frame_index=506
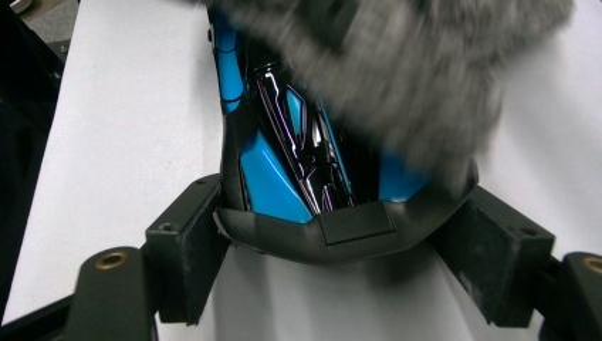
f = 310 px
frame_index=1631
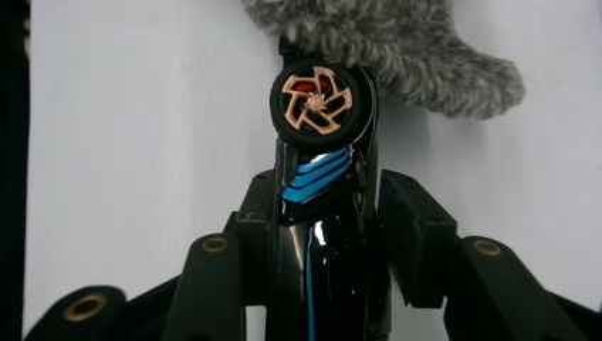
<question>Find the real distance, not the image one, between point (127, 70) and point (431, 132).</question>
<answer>The distance separating point (127, 70) and point (431, 132) is roughly 14.1 cm.</answer>
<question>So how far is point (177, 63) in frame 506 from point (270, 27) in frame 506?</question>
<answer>The direct distance between point (177, 63) in frame 506 and point (270, 27) in frame 506 works out to 9.4 cm.</answer>
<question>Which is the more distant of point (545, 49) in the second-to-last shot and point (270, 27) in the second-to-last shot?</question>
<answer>Measured from the camera, the farther of point (545, 49) in the second-to-last shot and point (270, 27) in the second-to-last shot is point (545, 49) in the second-to-last shot.</answer>
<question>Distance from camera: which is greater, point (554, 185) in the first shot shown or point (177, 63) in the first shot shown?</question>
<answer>Of point (554, 185) in the first shot shown and point (177, 63) in the first shot shown, the more remote from the camera is point (177, 63) in the first shot shown.</answer>
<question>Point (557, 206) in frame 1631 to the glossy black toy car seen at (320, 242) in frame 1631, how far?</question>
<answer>Going straight from point (557, 206) in frame 1631 to the glossy black toy car seen at (320, 242) in frame 1631 covers 12.9 cm.</answer>
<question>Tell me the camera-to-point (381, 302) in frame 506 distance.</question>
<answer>The camera is separated from point (381, 302) in frame 506 by 9.4 cm.</answer>
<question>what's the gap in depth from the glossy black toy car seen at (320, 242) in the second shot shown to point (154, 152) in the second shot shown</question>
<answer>Relative to the glossy black toy car seen at (320, 242) in the second shot shown, point (154, 152) in the second shot shown is further back by 5.9 cm.</answer>
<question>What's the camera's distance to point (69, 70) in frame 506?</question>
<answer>Relative to the camera, point (69, 70) in frame 506 sits at a depth of 15.1 cm.</answer>
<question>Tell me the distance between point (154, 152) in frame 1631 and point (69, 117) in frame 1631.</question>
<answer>Point (154, 152) in frame 1631 and point (69, 117) in frame 1631 are 4.1 cm apart.</answer>
